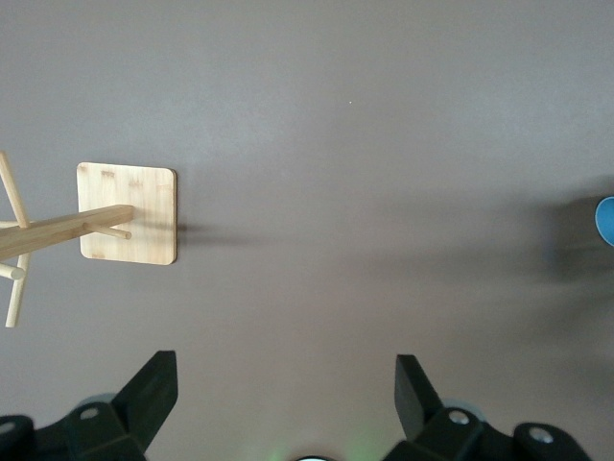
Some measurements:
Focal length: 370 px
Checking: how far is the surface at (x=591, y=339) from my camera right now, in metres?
I'd say 0.614 metres.

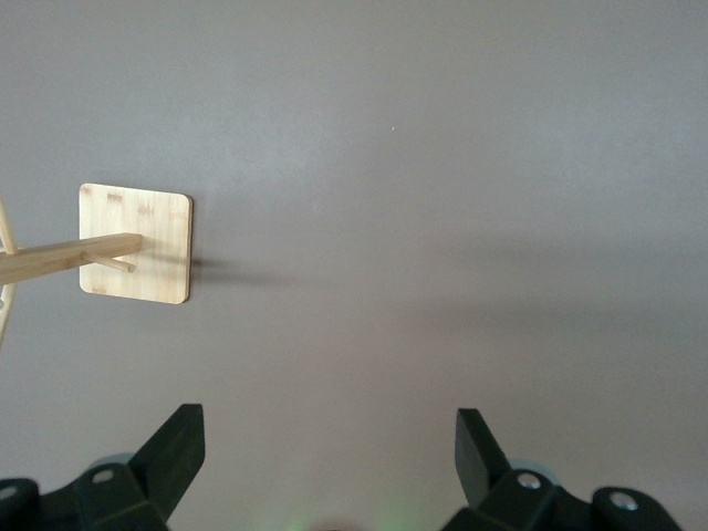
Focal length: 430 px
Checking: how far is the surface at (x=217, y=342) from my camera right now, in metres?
I'd say 0.639 metres.

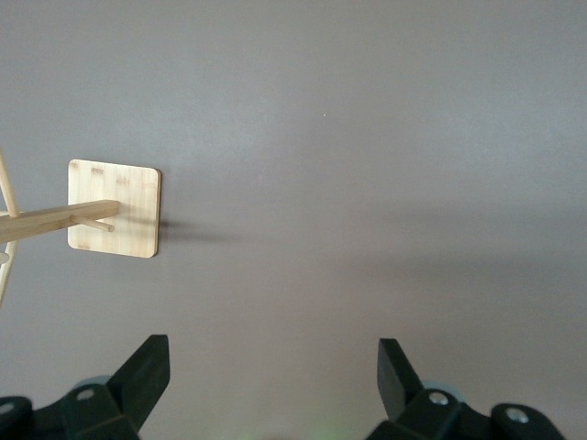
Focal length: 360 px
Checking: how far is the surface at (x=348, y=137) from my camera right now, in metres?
I'd say 0.591 metres.

